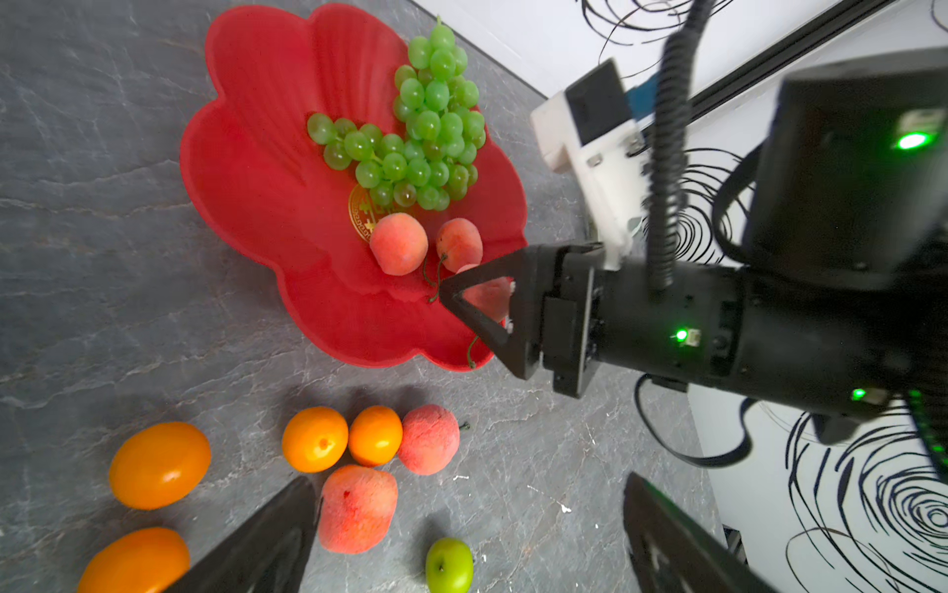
If the end effector wanted to touch the red fruit bowl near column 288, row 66, how should it shift along each of its own axes? (Unit: inches) Answer: left 4.5 inches, then up 4.6 inches, then forward 7.4 inches
Report the distance the peach near column 400, row 239 lies ahead of the fingertips along the gripper's heading. (Unit: inches) Answer: 6.3 inches
Does the peach near column 400, row 239 appear on the left or right relative to the tool tip? Answer: left
